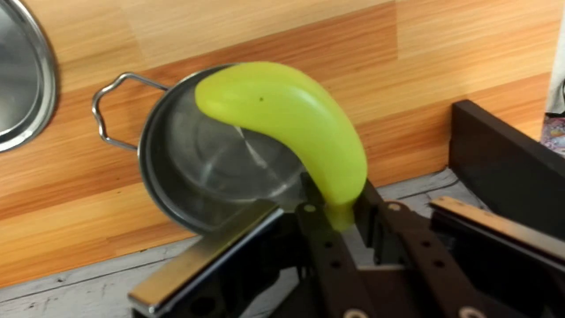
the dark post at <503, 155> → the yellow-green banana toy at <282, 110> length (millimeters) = 112
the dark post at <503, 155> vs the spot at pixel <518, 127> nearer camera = dark post at <503, 155>
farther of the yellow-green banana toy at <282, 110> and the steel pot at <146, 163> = steel pot
